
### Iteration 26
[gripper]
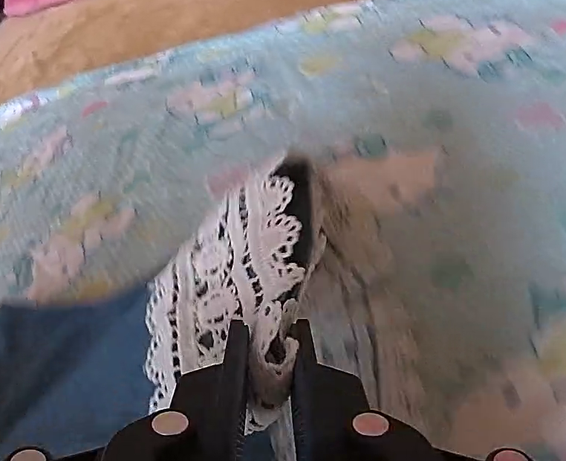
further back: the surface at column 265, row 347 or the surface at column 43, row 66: surface at column 43, row 66

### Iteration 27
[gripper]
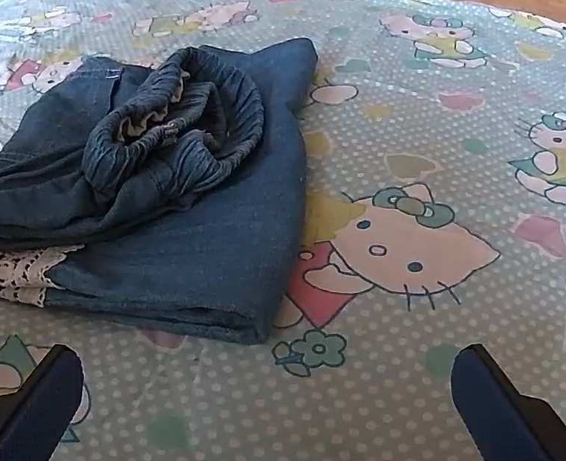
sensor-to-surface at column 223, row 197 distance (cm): 23
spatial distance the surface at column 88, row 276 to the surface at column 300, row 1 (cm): 39
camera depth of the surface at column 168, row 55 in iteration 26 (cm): 49
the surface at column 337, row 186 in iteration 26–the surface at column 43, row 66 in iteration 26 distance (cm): 65
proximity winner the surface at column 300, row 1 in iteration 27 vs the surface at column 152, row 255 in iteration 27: surface at column 152, row 255 in iteration 27
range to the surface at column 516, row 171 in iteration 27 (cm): 25
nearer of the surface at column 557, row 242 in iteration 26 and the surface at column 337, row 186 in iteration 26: surface at column 557, row 242 in iteration 26
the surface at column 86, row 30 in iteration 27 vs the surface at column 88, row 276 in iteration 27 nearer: surface at column 88, row 276 in iteration 27
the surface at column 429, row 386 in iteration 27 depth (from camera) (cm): 16
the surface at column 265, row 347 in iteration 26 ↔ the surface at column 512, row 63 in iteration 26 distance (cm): 30
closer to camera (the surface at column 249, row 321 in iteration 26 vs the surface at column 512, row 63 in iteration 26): surface at column 249, row 321 in iteration 26
